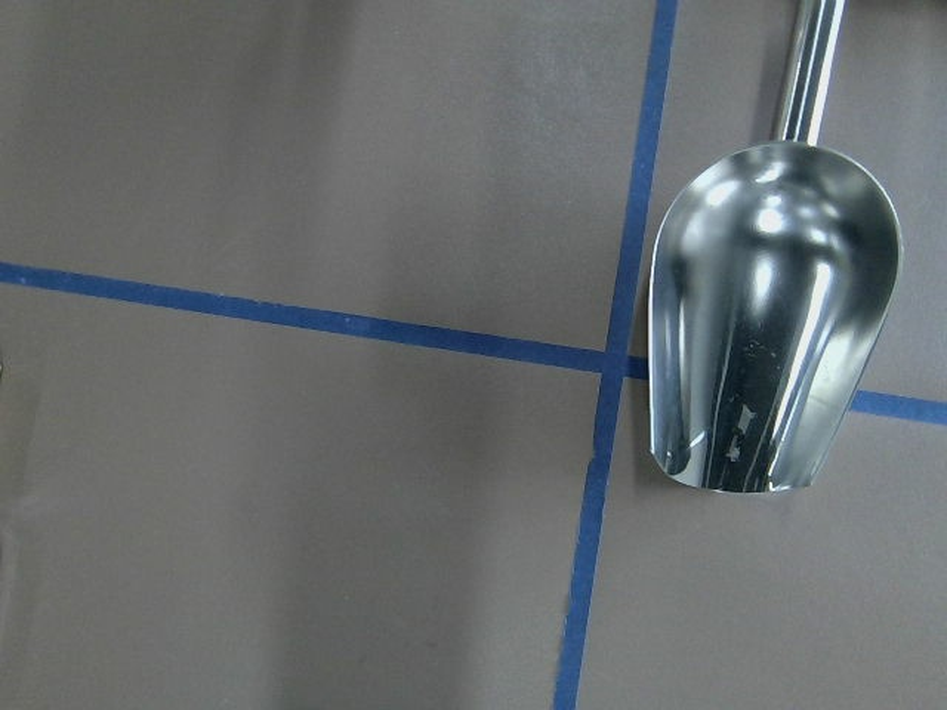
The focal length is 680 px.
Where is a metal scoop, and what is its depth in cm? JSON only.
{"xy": [770, 340], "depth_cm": 28.5}
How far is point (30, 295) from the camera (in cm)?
33.4
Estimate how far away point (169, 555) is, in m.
0.320
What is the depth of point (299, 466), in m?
0.321
